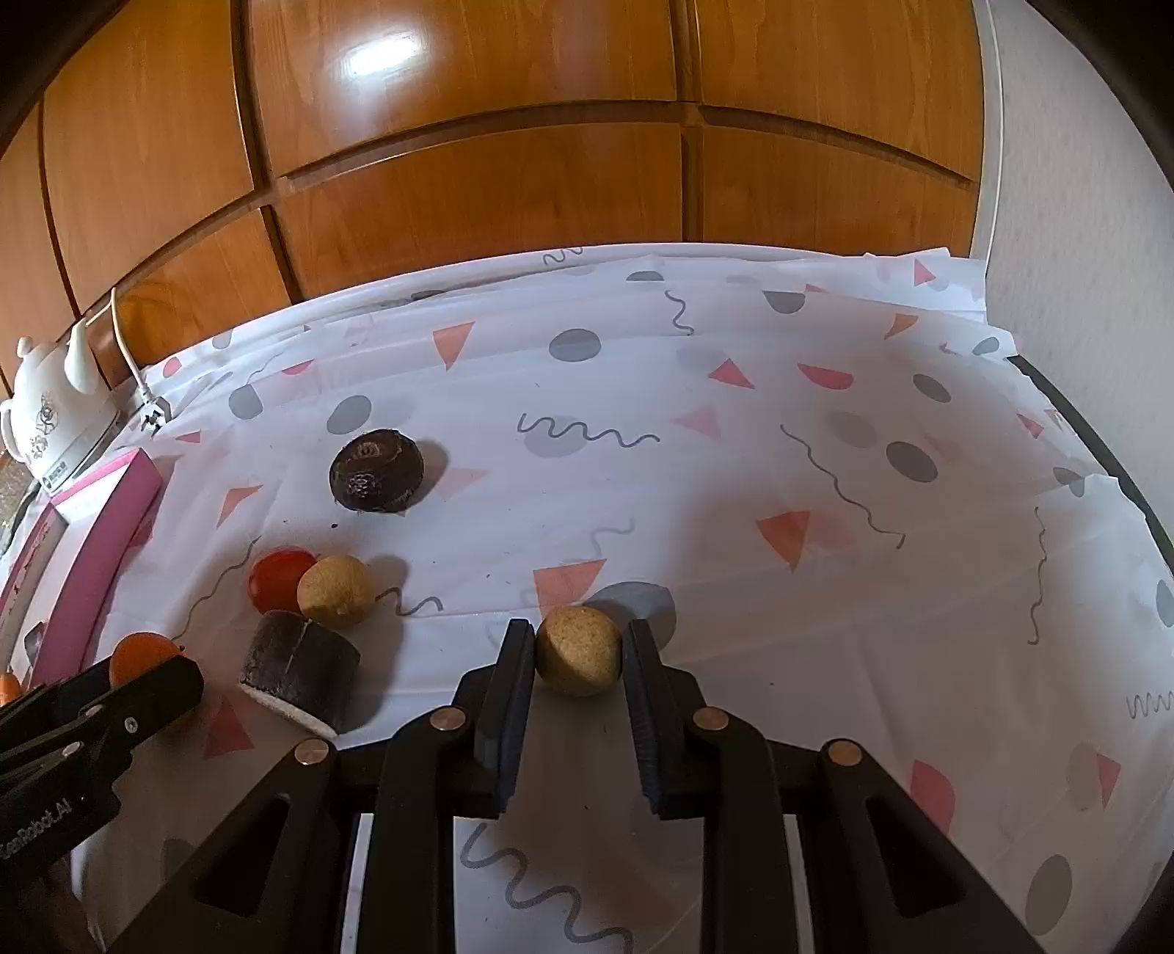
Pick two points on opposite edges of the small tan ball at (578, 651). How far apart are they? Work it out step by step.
Real span ≈ 2.4 cm
Edge pixels: (578, 606), (578, 696)
Span in pixels = 696 - 606 = 90 px
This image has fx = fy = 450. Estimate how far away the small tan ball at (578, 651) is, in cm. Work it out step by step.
Distance = focal length × real span / span in pixels = 450 × 2.4 / 90 = 12.0 cm
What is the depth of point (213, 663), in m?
0.13
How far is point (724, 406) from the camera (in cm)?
21.3
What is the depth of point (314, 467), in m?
0.21
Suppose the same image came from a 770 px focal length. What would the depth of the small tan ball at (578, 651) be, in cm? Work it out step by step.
Distance = focal length × real span / span in pixels = 770 × 2.4 / 90 = 20.5 cm
